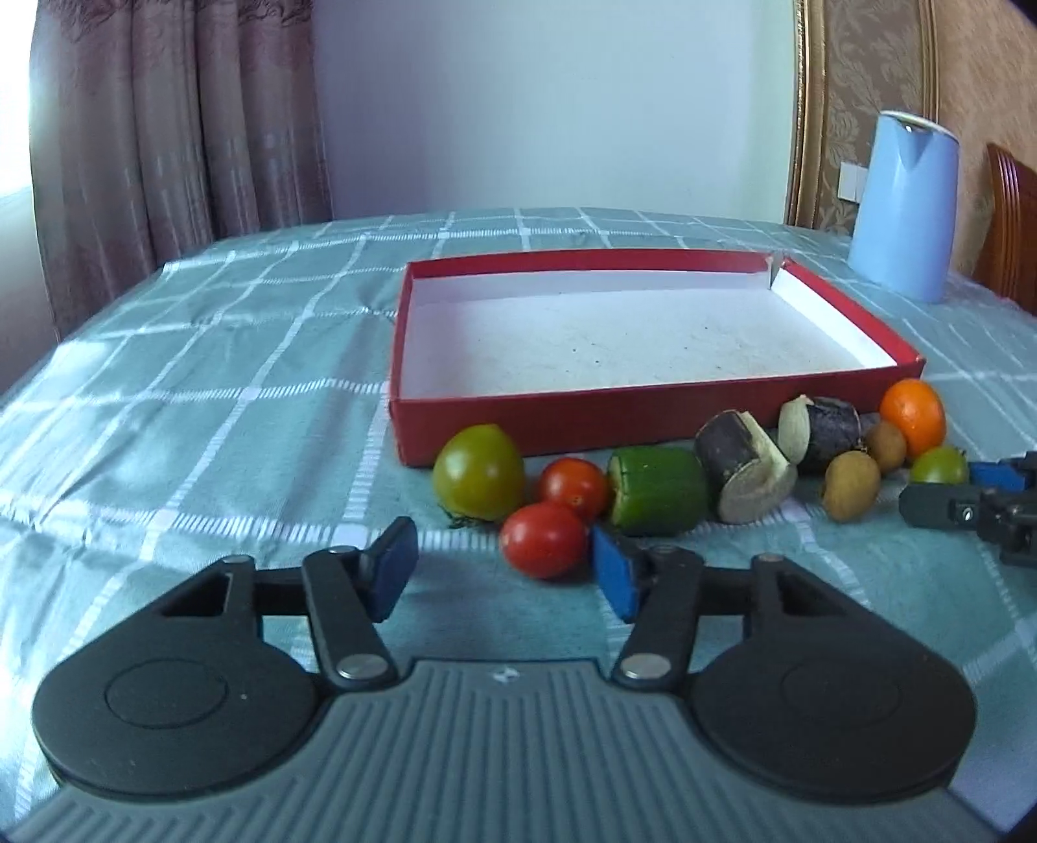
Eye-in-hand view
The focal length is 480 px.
Q1. Wiping the photo from its left edge toward its right edge, which gets reached sooner, the big green tomato @ 477,472 or the small brown fruit @ 851,478? Return JSON.
A1. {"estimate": "the big green tomato"}

Q2. Filling the blank in 'the orange @ 912,405 is to the ___ of the big green tomato @ 477,472', which word makes it true, left or right? Return JSON.
A2. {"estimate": "right"}

Q3. In a left-to-right scan of the image, is the orange @ 912,405 met before or after the midpoint? Return JSON.
A3. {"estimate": "after"}

